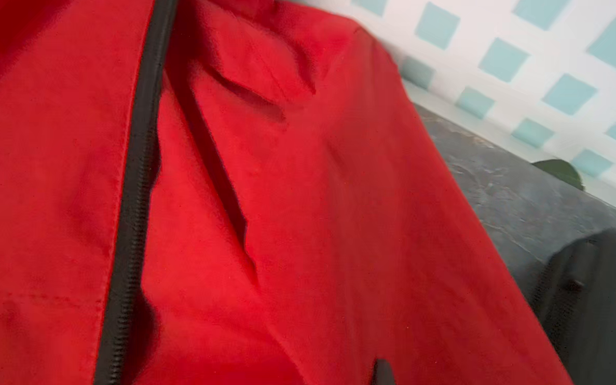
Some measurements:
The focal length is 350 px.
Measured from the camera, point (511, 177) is twenty-six centimetres away.
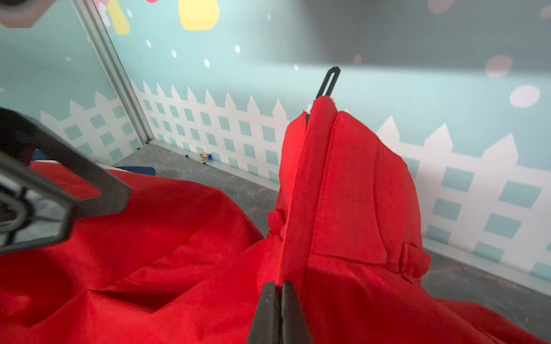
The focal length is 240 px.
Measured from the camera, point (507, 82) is twenty-four centimetres away.
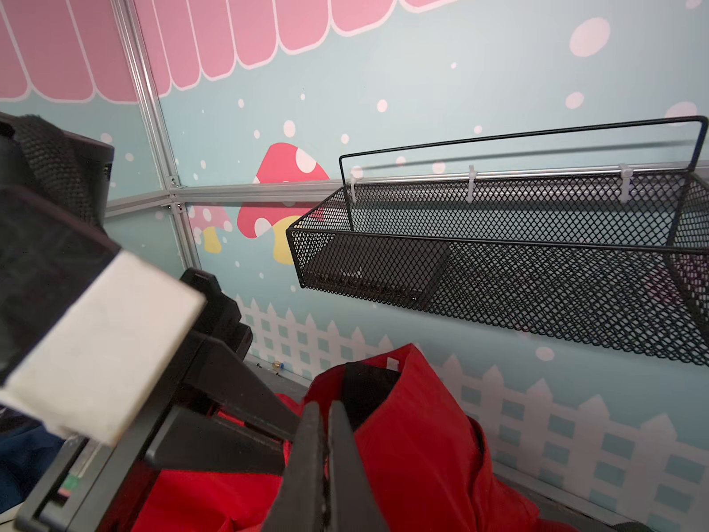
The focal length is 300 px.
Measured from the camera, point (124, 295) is six centimetres away.
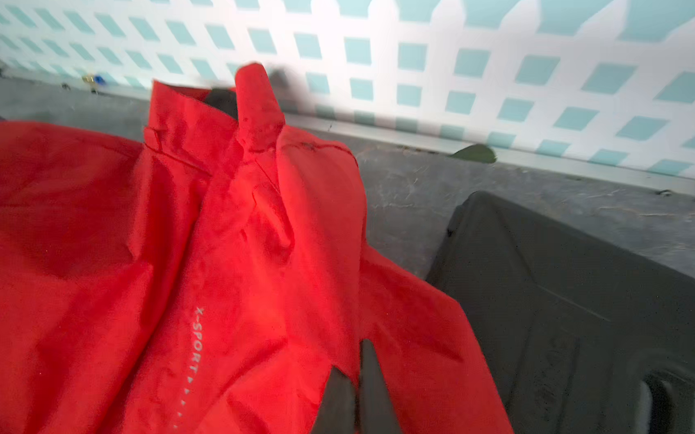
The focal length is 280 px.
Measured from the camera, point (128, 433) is nineteen centimetres away.
